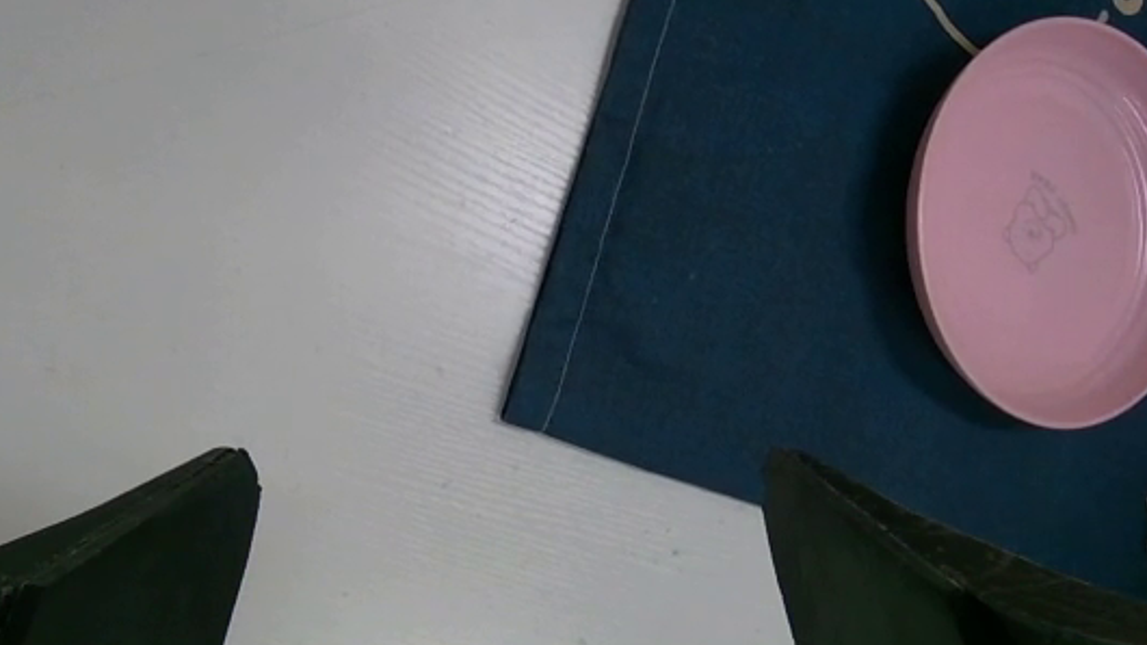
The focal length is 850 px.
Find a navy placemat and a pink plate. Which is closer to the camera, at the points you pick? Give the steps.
Navy placemat: at (730, 317), depth ≈ 37.9 cm
Pink plate: at (1061, 187), depth ≈ 43.4 cm
Depths: 37.9 < 43.4
Closer: navy placemat
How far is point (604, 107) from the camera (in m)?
0.354
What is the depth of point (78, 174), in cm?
29.3
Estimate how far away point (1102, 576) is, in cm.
46.5
